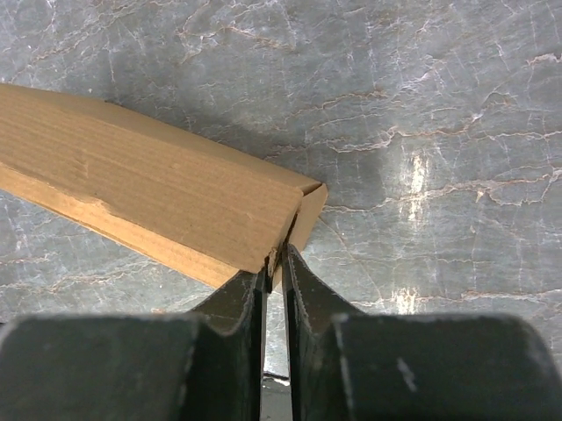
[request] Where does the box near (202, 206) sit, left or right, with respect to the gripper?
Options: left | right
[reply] left
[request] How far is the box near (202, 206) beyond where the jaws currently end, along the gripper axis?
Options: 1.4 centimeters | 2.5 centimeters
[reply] 1.4 centimeters
